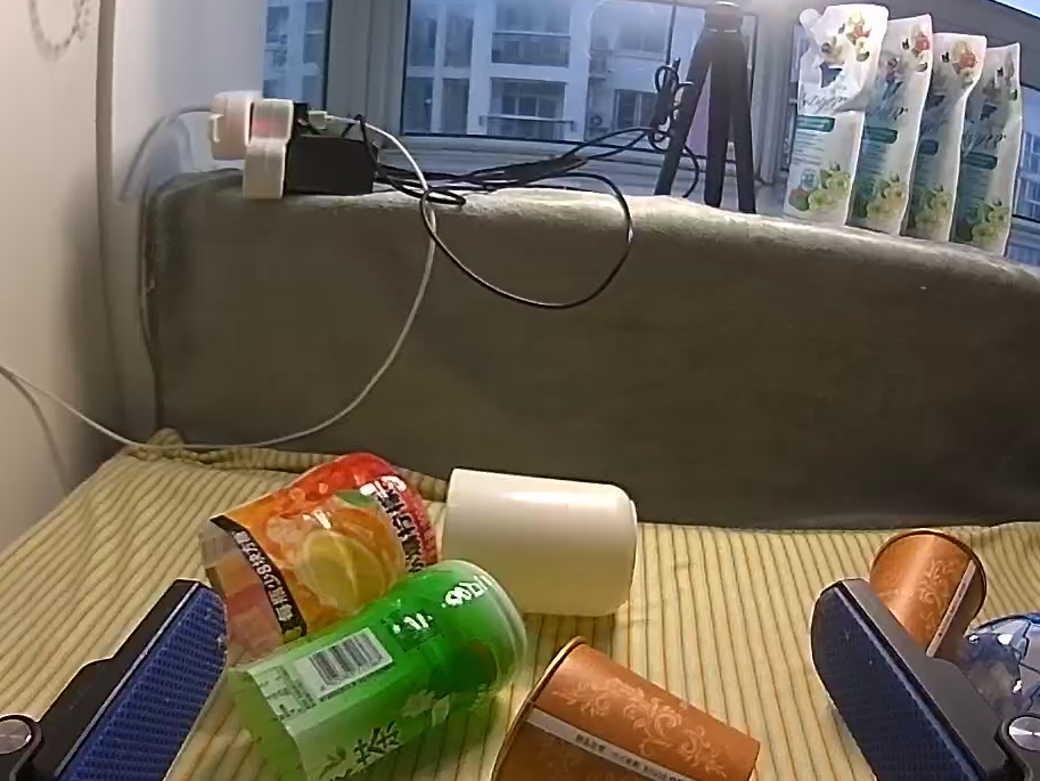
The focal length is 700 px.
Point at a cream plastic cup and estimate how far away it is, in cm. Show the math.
Pixel: (539, 542)
Edge pixels: (440, 536), (636, 557)
Apparent size = √((636 - 440)² + (557 - 536)²) = 197 px
True size ≈ 9.9 cm
Distance from the camera = focal length · true size / apparent size = 700 · 9.9 / 197 = 35.2 cm
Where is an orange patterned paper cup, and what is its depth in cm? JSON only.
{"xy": [625, 746], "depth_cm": 21.9}
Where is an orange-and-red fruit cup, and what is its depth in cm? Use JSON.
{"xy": [322, 542], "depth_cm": 29.7}
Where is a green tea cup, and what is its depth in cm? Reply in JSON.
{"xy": [378, 672], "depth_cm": 24.9}
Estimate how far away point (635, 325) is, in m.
0.477
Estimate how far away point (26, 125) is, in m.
0.382
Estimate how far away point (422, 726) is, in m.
0.259
